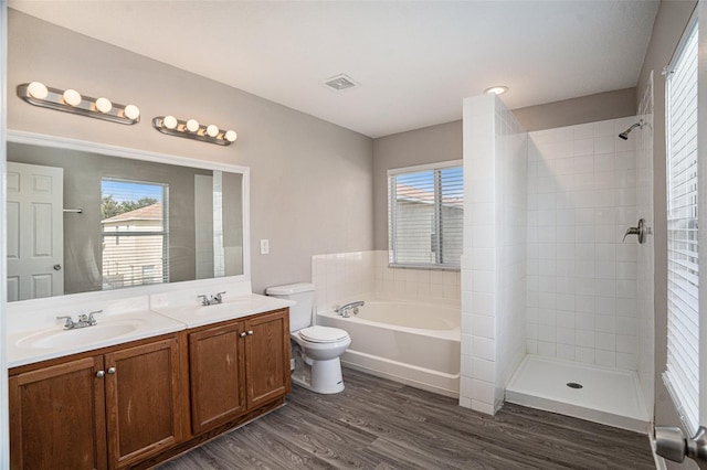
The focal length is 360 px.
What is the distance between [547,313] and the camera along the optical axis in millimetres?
3510

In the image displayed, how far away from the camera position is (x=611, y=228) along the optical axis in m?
3.23

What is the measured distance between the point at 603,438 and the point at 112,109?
3.78 m

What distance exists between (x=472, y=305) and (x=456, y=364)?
0.58 metres

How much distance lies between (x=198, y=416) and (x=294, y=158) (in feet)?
7.62

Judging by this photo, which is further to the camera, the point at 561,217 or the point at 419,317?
the point at 419,317

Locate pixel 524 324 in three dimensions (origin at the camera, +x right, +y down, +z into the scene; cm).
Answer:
(166, 87, 351)

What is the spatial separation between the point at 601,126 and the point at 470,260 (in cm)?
186

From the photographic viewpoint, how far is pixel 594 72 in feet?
9.20

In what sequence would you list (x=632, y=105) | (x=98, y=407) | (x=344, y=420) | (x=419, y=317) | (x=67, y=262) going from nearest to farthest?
(x=98, y=407), (x=67, y=262), (x=344, y=420), (x=632, y=105), (x=419, y=317)

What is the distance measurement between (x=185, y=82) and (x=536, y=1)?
7.74 feet

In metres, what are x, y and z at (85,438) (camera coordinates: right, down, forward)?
(-1.31, 0.99, 1.76)

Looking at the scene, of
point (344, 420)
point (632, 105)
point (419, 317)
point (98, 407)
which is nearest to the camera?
point (98, 407)

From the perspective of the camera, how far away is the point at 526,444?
2266mm

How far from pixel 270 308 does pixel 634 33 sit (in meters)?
2.99

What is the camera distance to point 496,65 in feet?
8.77

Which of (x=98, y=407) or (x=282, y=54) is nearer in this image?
(x=98, y=407)

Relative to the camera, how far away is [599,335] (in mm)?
3283

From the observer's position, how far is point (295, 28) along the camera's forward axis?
7.11 ft

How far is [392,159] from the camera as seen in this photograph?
14.8 feet

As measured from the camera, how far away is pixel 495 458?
213 cm

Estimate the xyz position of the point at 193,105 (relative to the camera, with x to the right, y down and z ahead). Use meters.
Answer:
(-1.21, -0.99, 2.75)
